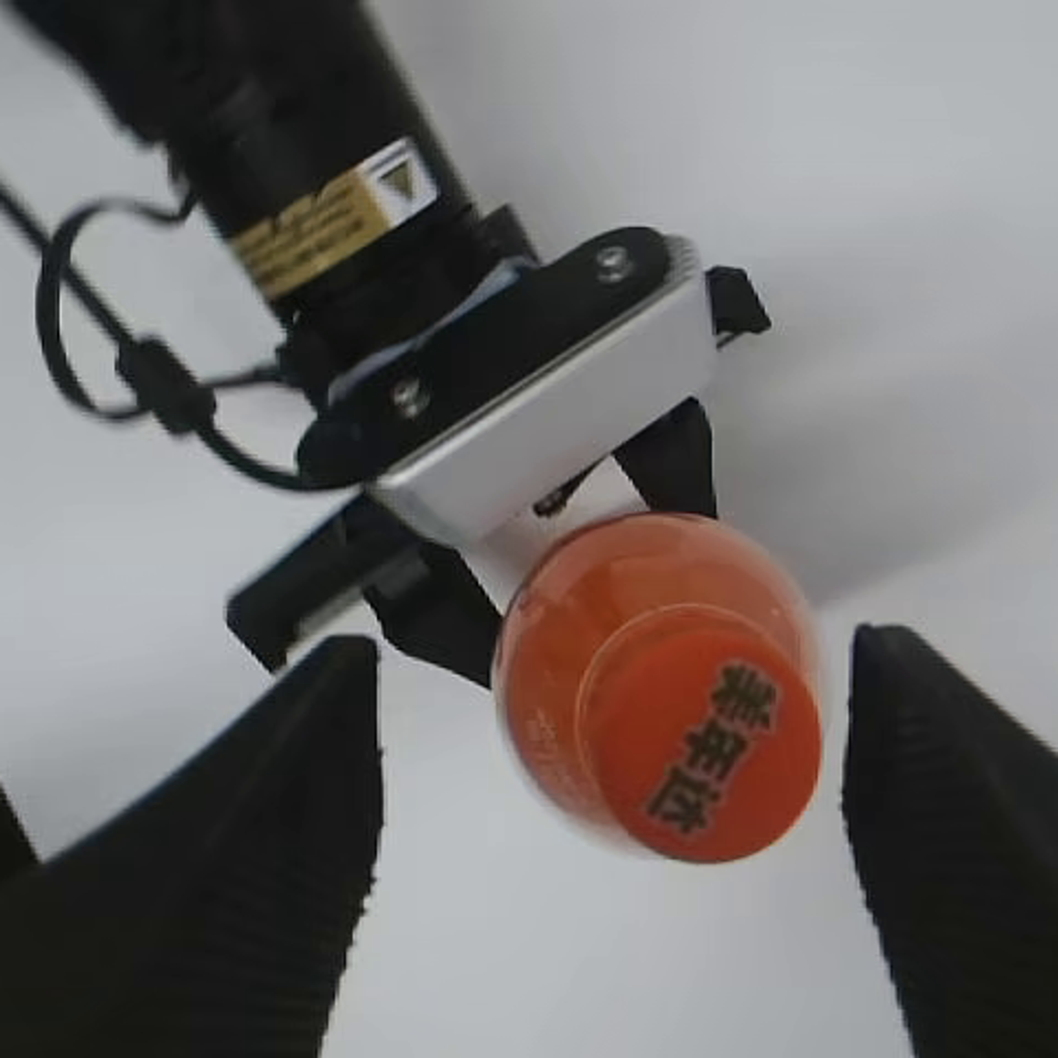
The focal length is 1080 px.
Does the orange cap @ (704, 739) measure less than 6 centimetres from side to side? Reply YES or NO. YES
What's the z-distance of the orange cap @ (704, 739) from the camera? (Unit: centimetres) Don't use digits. thirteen centimetres
